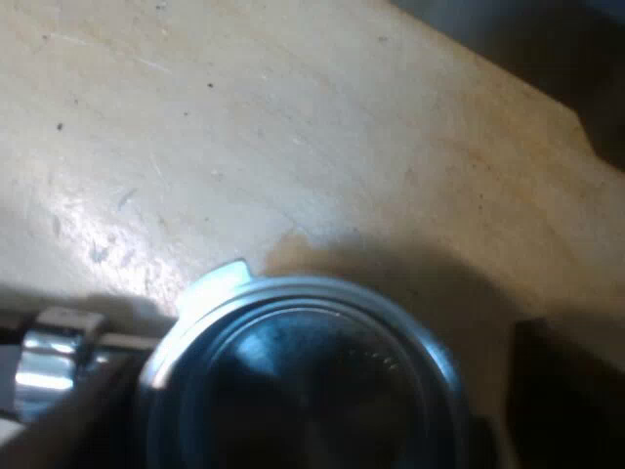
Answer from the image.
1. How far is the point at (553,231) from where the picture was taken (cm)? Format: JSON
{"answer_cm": 13.0}
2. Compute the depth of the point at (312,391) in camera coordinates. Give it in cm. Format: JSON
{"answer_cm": 11.7}
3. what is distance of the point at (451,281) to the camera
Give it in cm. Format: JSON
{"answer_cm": 13.3}
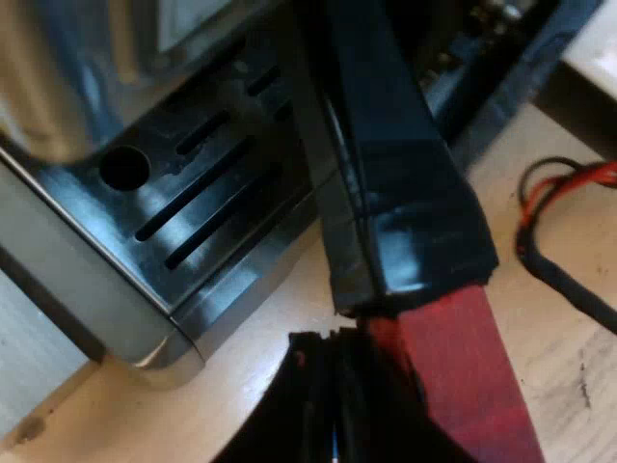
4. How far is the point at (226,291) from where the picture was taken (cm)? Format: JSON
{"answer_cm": 23.2}
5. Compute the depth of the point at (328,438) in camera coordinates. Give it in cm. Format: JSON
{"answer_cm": 10.1}
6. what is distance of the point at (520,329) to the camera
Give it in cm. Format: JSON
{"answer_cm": 32.7}
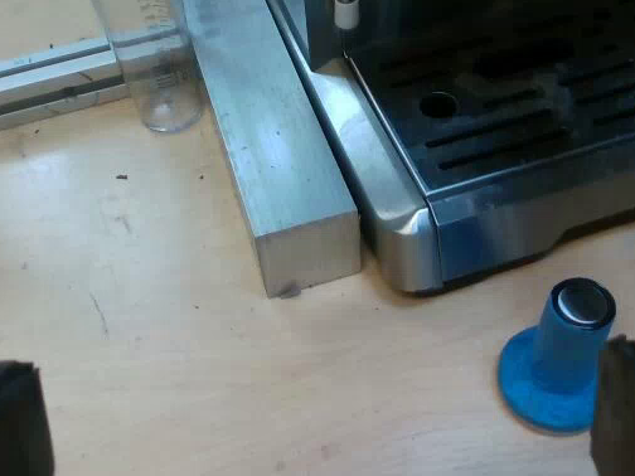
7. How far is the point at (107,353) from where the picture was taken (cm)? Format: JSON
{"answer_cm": 37.8}
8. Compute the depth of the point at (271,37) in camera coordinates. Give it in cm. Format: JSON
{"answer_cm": 44.4}
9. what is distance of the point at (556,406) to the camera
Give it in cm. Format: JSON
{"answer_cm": 32.8}
